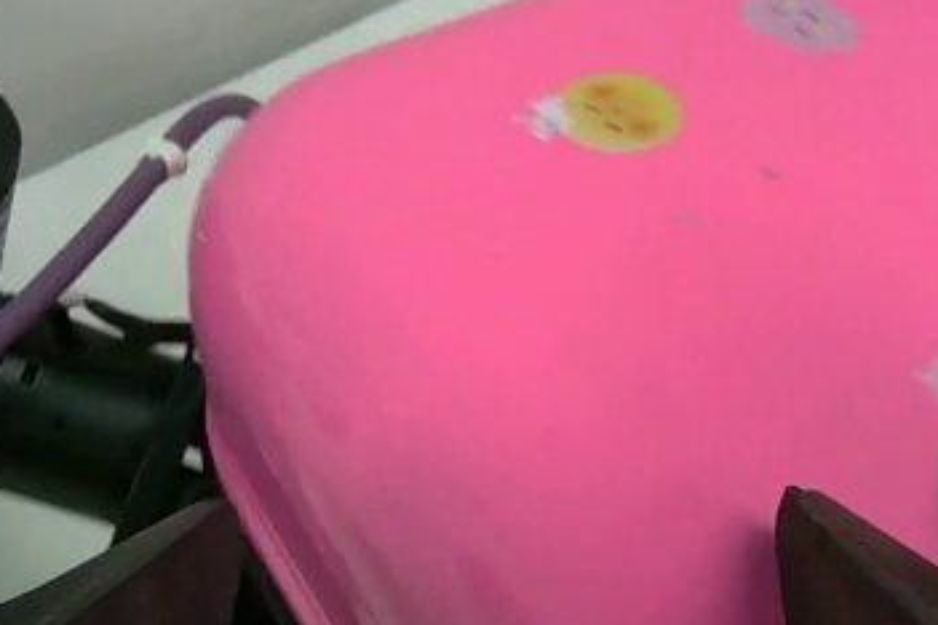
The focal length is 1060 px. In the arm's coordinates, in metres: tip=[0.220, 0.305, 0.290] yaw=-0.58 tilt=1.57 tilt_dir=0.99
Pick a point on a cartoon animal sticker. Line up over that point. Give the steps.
Cartoon animal sticker: at (610, 110)
Going straight down, the gripper lands at: (505, 522)
Error right in the picture ~ 0.018 m
Error up in the picture ~ 0.092 m
Picture right, in the arm's axes = (cos(yaw), sin(yaw)) = (cos(-0.58), sin(-0.58)) = (0.836, -0.548)
Picture up, in the arm's axes = (-sin(yaw), cos(yaw)) = (0.548, 0.836)
Move = error right * picture right + error up * picture up = 0.018 * (0.836, -0.548) + 0.092 * (0.548, 0.836) = (0.065, 0.067) m
Goal = tip + move = (0.220, 0.305) + (0.065, 0.067) = (0.285, 0.372) m
Length of the move = sqrt(0.065**2 + 0.067**2) = 0.093 m
Lined up before moving (within 0.02 m)? 0.093 >= 0.02, so no
